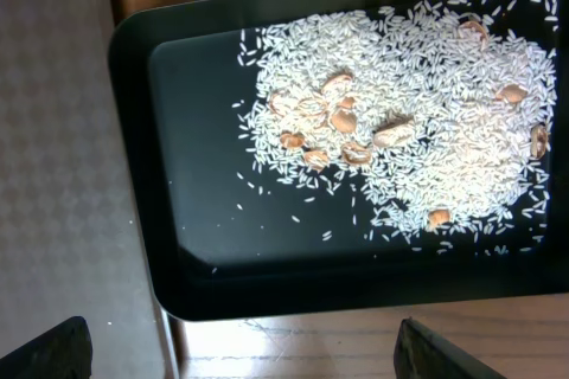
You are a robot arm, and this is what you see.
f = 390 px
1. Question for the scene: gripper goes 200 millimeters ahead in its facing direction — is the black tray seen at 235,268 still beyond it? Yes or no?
no
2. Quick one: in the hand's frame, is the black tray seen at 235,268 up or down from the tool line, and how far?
down by 82 millimeters
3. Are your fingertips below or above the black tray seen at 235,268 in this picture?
below
